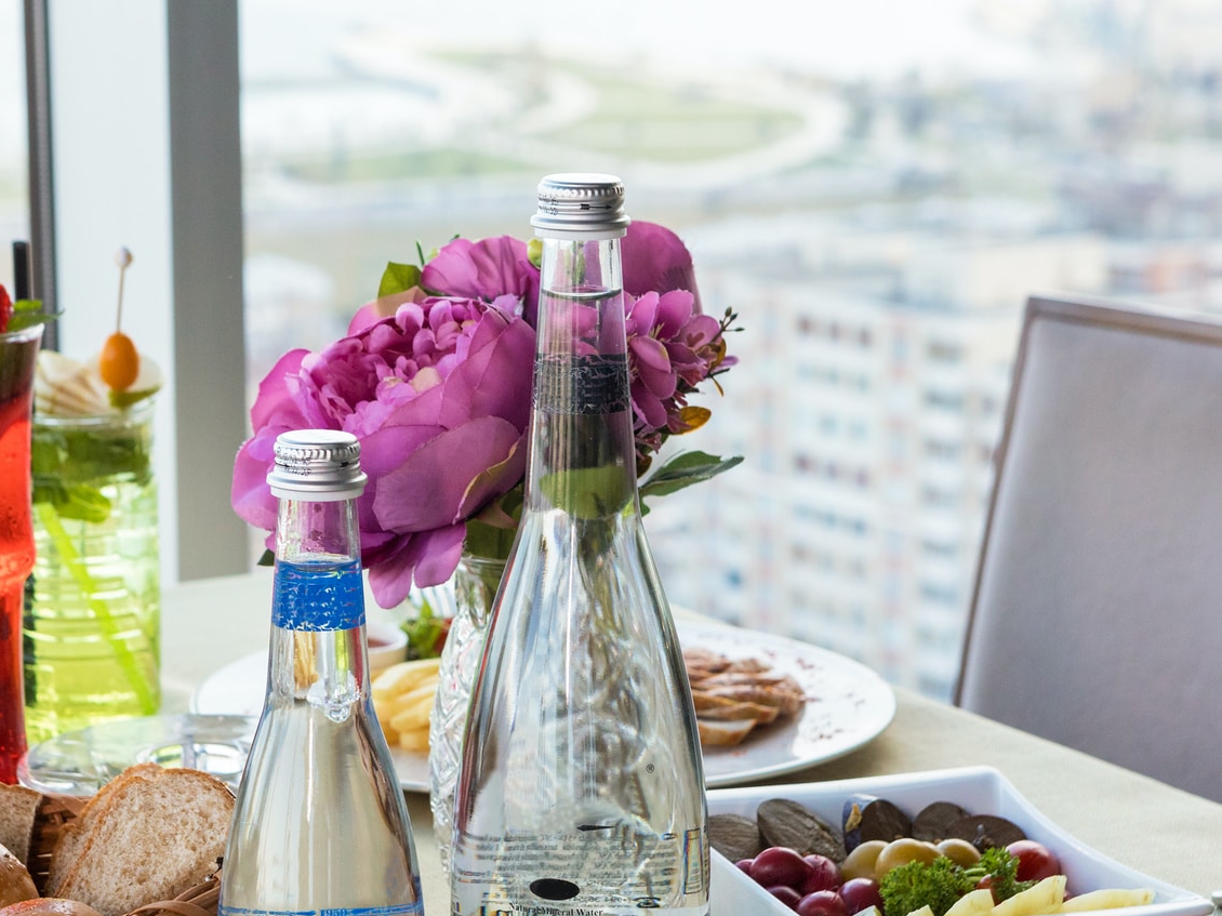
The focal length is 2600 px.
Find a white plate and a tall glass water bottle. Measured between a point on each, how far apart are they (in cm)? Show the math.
White plate: at (758, 759), depth ~ 111.6 cm
Tall glass water bottle: at (579, 717), depth ~ 83.5 cm
Gap in the image plane ~ 9.8 cm
Depth gap = 111.6 - 83.5 = 28.1 cm
Total distance = sqrt(gap in the image plane**2 + depth gap**2) = sqrt(9.8**2 + 28.1**2) = 29.8 cm
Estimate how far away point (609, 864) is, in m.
0.823
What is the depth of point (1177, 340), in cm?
143.3
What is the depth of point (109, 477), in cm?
113.0
